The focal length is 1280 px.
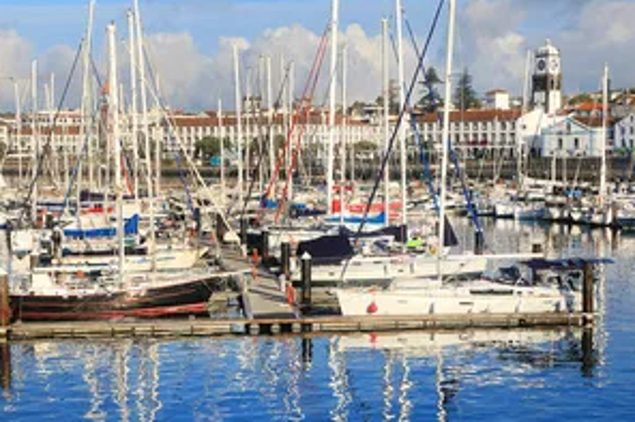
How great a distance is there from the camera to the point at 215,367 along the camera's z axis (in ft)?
110

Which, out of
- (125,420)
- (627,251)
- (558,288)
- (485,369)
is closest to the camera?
(125,420)

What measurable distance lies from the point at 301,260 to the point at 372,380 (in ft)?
37.0

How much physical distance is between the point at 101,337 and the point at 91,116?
33.1 metres

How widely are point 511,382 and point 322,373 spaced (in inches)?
194

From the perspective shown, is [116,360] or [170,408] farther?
[116,360]

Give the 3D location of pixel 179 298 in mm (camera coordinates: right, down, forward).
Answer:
(-4241, 2708, 39389)

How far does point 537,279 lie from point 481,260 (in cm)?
202

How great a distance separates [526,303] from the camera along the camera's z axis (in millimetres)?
39185

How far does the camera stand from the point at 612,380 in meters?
32.1

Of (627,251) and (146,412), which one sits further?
(627,251)

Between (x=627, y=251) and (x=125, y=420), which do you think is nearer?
(x=125, y=420)

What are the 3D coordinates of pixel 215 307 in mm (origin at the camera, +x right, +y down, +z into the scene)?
(-3345, 3179, 42104)

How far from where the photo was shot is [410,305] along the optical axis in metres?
38.7

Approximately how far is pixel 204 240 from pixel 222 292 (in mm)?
17713

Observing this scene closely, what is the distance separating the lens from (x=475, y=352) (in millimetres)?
35547

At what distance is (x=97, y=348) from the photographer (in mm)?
36371

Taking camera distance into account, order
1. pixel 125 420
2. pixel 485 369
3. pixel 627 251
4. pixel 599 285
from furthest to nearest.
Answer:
1. pixel 627 251
2. pixel 599 285
3. pixel 485 369
4. pixel 125 420

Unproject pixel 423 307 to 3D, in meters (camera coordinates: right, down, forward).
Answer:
(3.23, 2.93, 38.68)

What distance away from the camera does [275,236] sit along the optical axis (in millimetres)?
56270

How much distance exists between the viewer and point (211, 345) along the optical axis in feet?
120

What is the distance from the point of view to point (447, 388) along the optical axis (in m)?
30.9

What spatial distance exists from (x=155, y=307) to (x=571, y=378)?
13355mm
